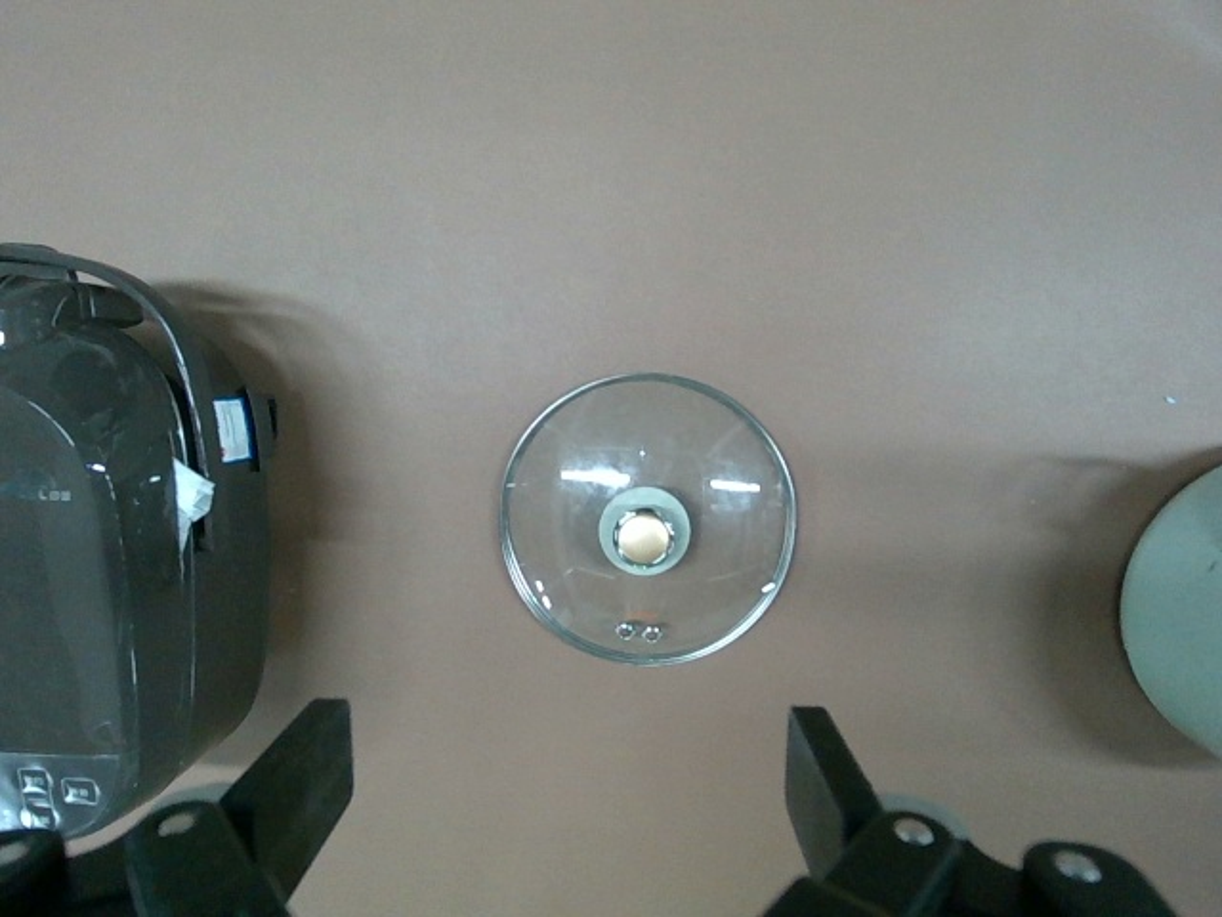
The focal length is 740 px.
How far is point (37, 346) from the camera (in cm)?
44.5
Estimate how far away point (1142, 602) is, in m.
0.548
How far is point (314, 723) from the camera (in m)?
0.138
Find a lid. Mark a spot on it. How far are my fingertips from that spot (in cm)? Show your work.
Where the fingertips would meet: at (570, 746), depth ≈ 16.4 cm
Lid: at (652, 511), depth ≈ 58.8 cm
Ahead = object depth - fingertip depth = 58.8 - 16.4 = 42.4 cm
Right of the fingertips ≈ 3.8 cm
Down from the fingertips ≈ -2.7 cm
Total distance = √(ahead² + right² + down²) = √(42.4² + 3.8² + (-2.7)²) = 42.7 cm
